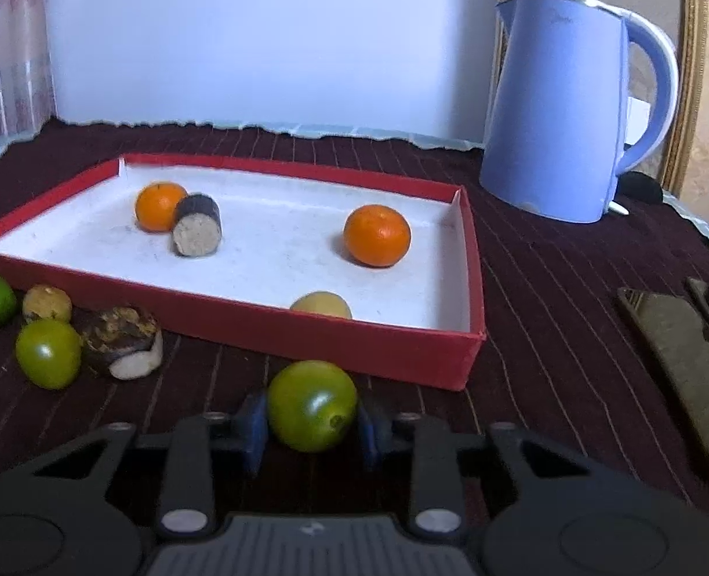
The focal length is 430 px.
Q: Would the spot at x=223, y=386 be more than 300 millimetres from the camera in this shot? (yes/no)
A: No
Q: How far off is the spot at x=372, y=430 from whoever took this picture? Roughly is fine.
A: About 11 centimetres
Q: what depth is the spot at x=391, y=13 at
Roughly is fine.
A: About 75 centimetres
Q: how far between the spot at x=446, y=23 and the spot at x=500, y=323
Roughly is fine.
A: About 74 centimetres
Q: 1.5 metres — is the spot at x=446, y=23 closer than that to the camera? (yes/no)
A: Yes
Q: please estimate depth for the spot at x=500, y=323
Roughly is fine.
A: About 24 centimetres
